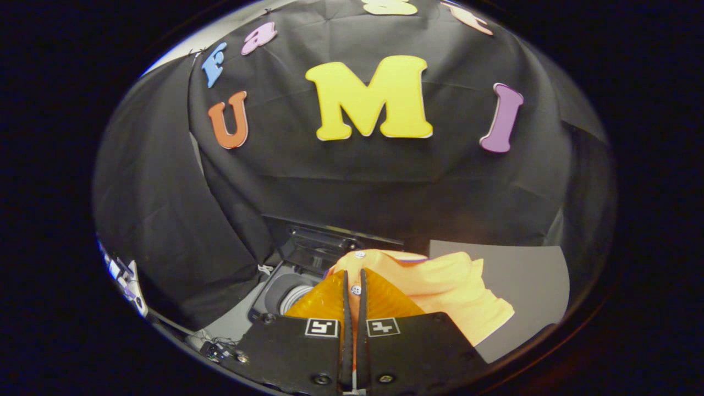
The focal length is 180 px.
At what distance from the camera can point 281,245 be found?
1.482 ft

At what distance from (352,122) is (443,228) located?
1.894 ft

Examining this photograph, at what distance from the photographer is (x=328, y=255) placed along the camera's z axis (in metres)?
0.401

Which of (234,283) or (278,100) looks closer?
(278,100)

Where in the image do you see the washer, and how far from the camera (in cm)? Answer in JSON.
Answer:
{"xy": [278, 286], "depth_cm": 47.3}

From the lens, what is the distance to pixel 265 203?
0.815 metres

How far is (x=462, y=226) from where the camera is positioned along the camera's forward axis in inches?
24.89

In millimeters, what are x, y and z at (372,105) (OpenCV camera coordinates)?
(46, -317, 450)

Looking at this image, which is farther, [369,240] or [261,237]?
[261,237]

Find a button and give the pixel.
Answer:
[356, 290]

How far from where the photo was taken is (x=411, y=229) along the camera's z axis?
0.708m

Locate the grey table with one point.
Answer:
[522,275]

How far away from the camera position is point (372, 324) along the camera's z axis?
6.0 centimetres

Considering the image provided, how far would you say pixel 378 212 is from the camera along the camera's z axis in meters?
0.689

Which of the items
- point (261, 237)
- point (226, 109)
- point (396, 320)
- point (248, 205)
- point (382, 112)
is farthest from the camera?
point (261, 237)

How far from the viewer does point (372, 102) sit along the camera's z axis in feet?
1.455

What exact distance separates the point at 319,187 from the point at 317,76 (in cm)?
47.4

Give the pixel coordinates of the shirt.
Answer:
(440, 286)

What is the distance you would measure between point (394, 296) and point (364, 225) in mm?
661

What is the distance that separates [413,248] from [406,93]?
2.404 feet

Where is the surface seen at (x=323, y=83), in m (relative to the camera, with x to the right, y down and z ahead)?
(-0.106, -0.416, 0.429)

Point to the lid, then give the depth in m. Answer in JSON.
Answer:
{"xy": [319, 247], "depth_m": 0.393}
